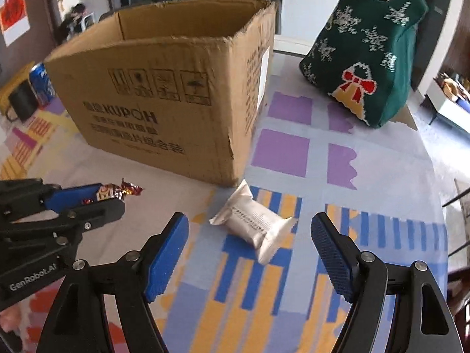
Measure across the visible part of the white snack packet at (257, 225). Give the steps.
Real size ≈ 5.8 cm
Opposite edges: (227, 200), (280, 243)
Size in the image = √((280 - 227)² + (243 - 200)²) = 68 px
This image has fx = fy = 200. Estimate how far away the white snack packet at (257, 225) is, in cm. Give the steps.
Depth = focal length · real size / size in the image = 200 · 5.8 / 68 = 17.1 cm
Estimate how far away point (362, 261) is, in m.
0.07
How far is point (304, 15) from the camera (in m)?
1.00
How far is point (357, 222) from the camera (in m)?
0.19
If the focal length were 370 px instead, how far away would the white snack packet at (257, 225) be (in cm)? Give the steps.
Depth = focal length · real size / size in the image = 370 · 5.8 / 68 = 31.6 cm
